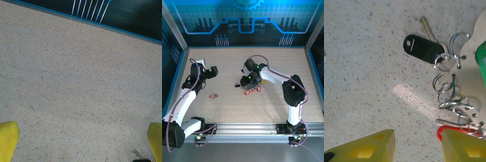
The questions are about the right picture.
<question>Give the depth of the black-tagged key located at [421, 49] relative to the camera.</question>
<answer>16 centimeters</answer>
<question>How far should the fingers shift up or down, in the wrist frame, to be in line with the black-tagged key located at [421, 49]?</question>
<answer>3 centimeters up</answer>
